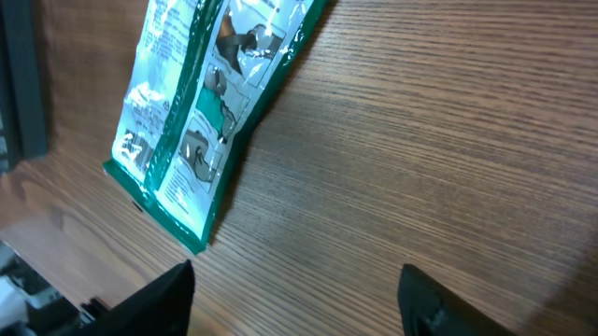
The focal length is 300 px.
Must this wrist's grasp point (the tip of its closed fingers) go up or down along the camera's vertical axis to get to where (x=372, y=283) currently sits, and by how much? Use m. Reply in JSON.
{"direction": "down", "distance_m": 0.043}

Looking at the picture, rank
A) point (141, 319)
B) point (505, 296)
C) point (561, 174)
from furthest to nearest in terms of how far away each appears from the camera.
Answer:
point (505, 296)
point (561, 174)
point (141, 319)

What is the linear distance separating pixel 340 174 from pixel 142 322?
148 millimetres

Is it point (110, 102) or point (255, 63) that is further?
point (110, 102)

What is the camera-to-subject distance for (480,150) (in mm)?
153

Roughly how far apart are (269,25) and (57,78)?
0.318 metres

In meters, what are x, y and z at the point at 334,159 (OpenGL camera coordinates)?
(0.025, 0.005, -0.196)

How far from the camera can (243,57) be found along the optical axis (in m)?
0.195

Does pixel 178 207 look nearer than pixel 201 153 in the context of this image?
No

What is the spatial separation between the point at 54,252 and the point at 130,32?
41.3 cm

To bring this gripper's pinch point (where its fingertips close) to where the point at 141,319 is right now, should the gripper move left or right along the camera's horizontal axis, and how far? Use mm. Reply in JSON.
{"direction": "left", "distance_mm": 33}

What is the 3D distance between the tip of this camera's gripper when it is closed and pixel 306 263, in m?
0.137

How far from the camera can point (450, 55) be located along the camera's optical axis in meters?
0.151

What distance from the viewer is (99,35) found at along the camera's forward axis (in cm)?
29.5

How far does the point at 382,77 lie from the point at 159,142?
19.4 cm

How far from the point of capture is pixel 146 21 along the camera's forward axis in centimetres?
23.8

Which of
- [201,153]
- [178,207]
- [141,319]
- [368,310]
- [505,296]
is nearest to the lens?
[141,319]

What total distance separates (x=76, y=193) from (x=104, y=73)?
0.185 metres

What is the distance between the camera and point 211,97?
21.9cm

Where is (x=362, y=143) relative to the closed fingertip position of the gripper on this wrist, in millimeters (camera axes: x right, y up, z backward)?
(40, 49, -90)

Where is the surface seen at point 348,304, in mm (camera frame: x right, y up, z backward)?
(38, -98, -216)

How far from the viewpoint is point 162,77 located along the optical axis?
24.5 centimetres

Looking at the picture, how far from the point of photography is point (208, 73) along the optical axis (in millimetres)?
217

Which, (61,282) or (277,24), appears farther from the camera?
(61,282)

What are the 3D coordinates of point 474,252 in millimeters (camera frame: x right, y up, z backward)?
(98, -47, -165)

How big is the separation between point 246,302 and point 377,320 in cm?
12.2

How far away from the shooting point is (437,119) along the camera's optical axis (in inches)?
6.31
